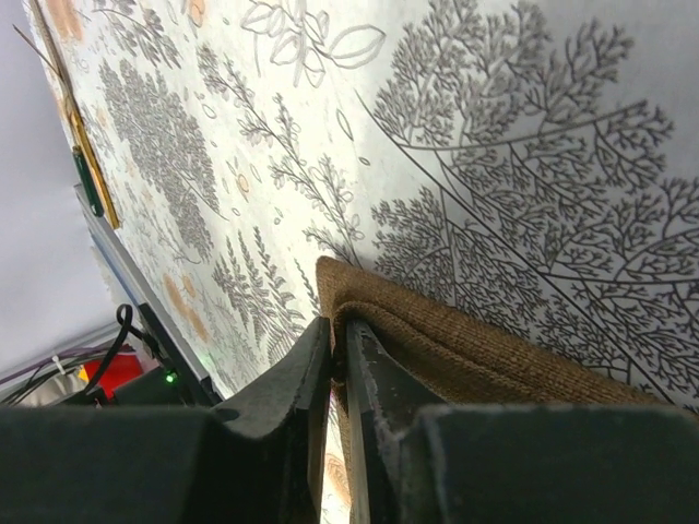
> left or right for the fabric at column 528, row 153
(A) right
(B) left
(A) right
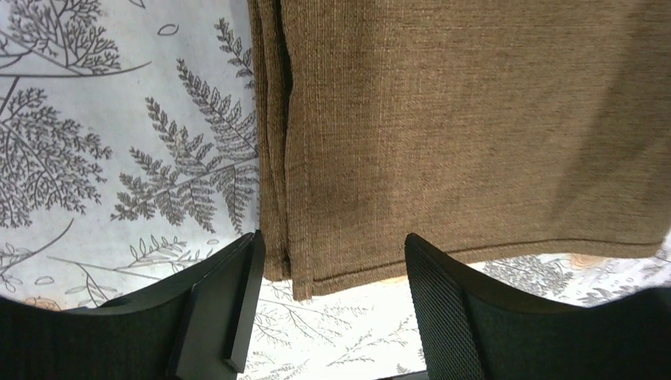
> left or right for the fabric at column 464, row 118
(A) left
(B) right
(B) right
